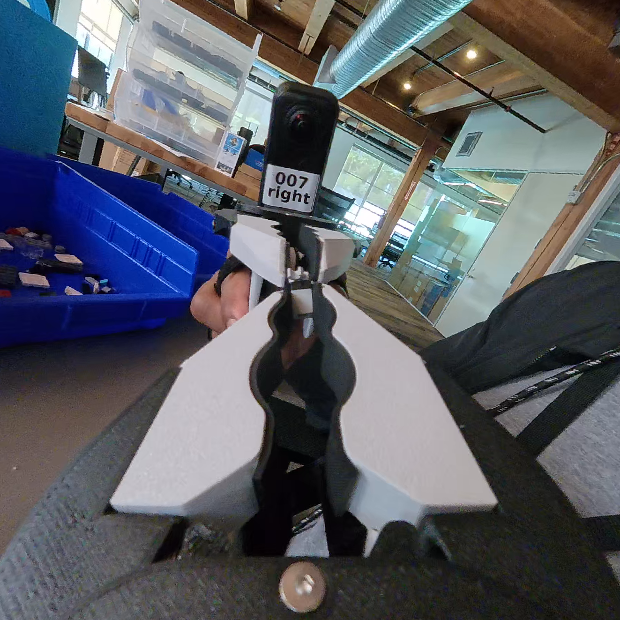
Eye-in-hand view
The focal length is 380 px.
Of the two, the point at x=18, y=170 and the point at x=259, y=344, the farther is the point at x=18, y=170.
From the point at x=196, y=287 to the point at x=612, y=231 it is 15.2 ft.
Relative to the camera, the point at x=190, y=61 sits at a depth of 5.1 ft.
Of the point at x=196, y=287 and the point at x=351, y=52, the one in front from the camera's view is the point at x=196, y=287.
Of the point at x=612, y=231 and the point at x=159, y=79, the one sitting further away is the point at x=612, y=231.
